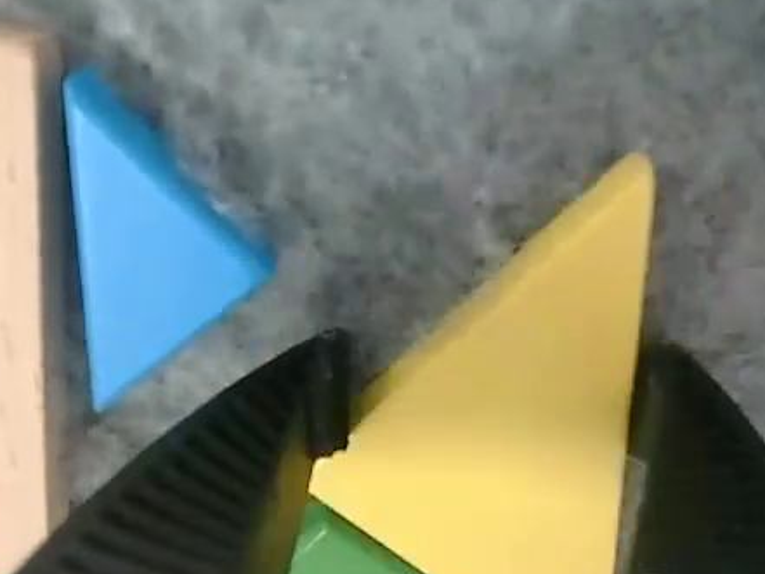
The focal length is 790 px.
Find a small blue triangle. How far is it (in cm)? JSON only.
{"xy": [148, 238], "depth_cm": 9.9}
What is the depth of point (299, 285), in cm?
11.3
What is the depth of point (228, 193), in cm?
10.7
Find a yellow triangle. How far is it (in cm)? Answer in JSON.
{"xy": [519, 456], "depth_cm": 11.7}
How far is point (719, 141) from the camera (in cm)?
10.3
